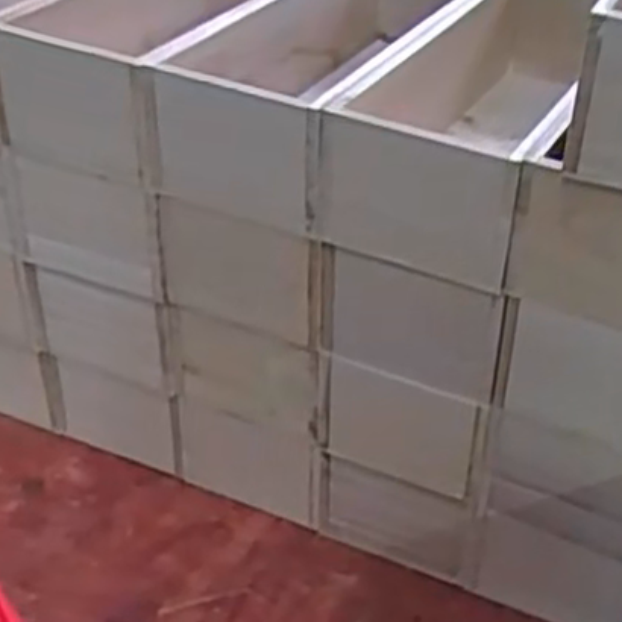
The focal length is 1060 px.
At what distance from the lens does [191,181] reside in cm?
71.4

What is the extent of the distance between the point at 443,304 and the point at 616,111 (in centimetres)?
17.5

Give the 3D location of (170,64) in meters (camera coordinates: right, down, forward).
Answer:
(-0.087, -0.155, 0.685)

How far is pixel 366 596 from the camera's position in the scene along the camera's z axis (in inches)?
31.17

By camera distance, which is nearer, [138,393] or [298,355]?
[298,355]

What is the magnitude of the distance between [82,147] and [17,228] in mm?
108

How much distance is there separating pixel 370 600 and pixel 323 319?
22.4 cm

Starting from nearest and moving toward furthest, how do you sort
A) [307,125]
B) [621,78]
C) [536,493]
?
1. [621,78]
2. [307,125]
3. [536,493]

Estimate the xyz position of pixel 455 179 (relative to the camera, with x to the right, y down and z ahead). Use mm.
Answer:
(83, -75, 608)

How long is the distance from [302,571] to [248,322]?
0.202 m

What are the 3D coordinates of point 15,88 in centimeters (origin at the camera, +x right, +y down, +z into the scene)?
(-20.0, -15.0, 74.8)

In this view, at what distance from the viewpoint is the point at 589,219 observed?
58.6 cm

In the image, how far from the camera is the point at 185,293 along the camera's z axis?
78.0 centimetres

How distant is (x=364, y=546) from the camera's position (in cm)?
82.7

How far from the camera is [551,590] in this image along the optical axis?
0.750 meters

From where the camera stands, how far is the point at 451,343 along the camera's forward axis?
0.683m

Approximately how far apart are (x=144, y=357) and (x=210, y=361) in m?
0.061

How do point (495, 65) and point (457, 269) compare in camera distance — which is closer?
point (457, 269)

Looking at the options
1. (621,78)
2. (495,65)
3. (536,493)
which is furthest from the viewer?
(495,65)

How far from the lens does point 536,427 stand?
26.93 inches

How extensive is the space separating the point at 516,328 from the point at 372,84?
184 millimetres

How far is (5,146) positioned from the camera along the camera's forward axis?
0.783 metres
